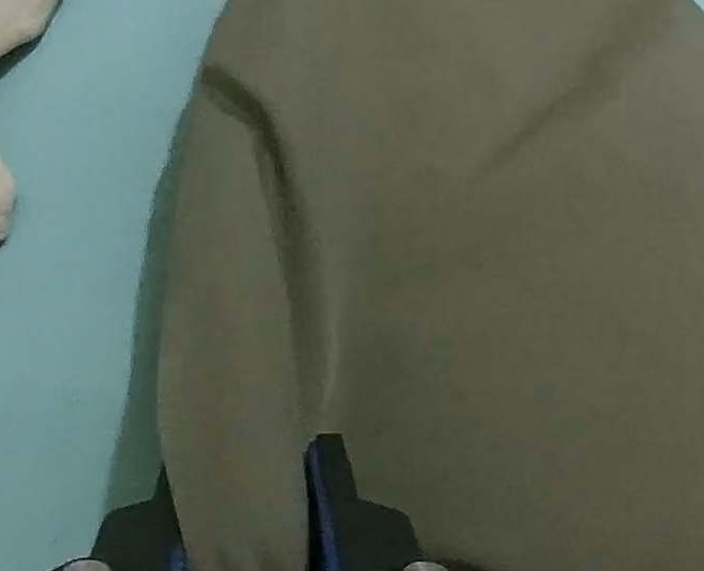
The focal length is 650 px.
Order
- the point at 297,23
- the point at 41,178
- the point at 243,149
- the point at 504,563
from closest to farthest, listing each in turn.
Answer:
the point at 504,563, the point at 243,149, the point at 297,23, the point at 41,178

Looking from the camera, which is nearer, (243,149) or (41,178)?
(243,149)

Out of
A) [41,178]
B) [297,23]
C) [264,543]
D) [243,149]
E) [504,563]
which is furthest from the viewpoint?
[41,178]

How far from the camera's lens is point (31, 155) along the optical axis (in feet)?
0.646

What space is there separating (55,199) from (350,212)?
109 mm

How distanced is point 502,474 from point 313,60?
107mm

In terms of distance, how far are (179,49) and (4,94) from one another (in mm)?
73

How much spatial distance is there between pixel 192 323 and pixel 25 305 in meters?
0.086

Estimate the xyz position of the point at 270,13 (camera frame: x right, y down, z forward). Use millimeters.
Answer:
(-20, -72, 160)

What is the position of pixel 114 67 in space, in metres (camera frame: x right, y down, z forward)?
(-0.090, -0.085, 0.229)

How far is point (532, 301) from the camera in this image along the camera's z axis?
0.140 m

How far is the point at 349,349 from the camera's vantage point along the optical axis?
5.05 inches

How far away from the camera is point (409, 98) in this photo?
0.161 metres

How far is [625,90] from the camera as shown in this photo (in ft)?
0.569

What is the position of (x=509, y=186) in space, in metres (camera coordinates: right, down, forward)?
(0.039, -0.024, 0.154)

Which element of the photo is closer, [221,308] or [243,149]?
[221,308]

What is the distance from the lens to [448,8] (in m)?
0.181

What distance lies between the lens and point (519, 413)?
0.419 feet

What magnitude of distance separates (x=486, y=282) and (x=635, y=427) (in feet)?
0.152

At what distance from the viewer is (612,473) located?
12.4 cm

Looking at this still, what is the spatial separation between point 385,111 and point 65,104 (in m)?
0.127

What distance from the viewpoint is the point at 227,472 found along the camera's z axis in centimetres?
9.7

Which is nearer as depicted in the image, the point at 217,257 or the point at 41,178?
the point at 217,257
